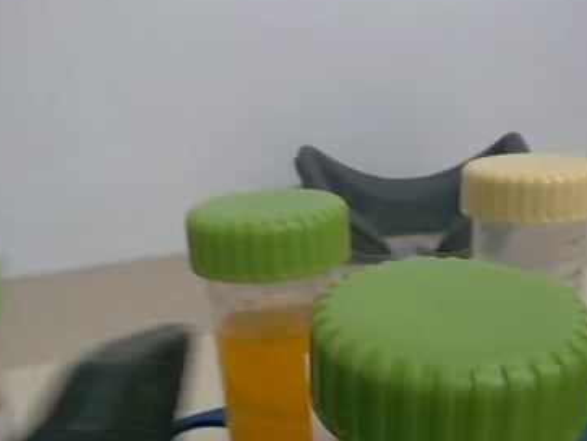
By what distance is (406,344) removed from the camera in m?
0.07

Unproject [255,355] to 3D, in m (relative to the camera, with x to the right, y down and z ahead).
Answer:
(-0.008, 0.031, 0.146)

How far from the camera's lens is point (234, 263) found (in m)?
0.14

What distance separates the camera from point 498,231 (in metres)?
0.17

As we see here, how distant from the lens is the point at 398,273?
0.10 meters

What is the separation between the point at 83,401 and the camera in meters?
0.07

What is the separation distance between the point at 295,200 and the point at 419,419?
0.09 meters

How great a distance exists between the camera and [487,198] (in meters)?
0.17

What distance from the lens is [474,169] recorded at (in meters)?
0.17

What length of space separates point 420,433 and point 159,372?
3.7 cm

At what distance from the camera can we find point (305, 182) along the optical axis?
1.950 feet

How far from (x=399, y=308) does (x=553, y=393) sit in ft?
0.08

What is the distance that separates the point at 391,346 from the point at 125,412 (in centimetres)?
3.1

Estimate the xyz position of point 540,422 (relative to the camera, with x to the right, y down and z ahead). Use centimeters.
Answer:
(2.8, 2.3, 6.9)

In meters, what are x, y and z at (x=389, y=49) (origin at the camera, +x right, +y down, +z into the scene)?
(0.093, -0.162, 0.628)

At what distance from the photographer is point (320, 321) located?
85 mm
